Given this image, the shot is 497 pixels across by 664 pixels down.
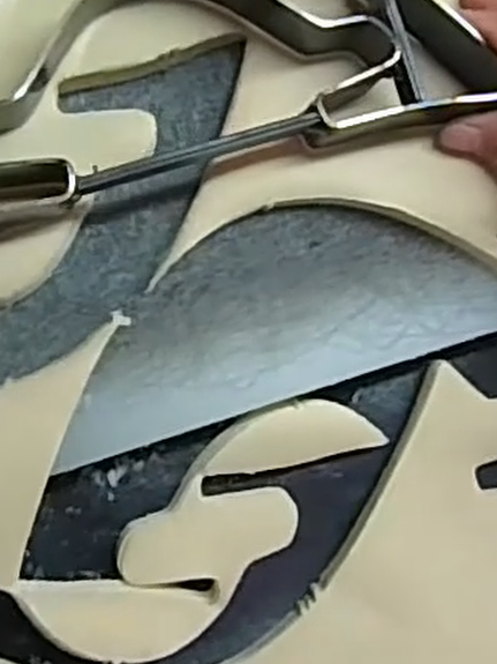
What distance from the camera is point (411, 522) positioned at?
0.387m

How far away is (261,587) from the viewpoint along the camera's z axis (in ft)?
1.265

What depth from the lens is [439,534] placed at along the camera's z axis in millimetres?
387

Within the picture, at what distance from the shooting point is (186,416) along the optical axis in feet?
1.185

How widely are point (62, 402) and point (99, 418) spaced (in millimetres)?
18

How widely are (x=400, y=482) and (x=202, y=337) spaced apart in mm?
109

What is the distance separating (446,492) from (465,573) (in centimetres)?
3.4

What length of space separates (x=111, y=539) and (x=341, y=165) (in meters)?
0.185

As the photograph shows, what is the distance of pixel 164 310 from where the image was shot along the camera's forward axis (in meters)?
0.360

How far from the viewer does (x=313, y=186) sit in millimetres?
367

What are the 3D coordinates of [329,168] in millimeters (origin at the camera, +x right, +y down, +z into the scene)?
(33, -67, 366)

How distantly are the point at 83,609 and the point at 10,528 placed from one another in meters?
0.045

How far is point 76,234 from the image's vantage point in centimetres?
35.8

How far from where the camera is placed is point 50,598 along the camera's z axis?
349 mm

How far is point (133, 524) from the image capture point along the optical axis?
0.375 meters

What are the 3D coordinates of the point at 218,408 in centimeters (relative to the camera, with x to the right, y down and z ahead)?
(-1.3, 3.1, 36.5)

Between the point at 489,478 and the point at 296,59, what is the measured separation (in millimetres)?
200

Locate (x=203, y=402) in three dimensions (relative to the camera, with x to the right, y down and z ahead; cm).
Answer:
(-1.9, 2.9, 36.3)
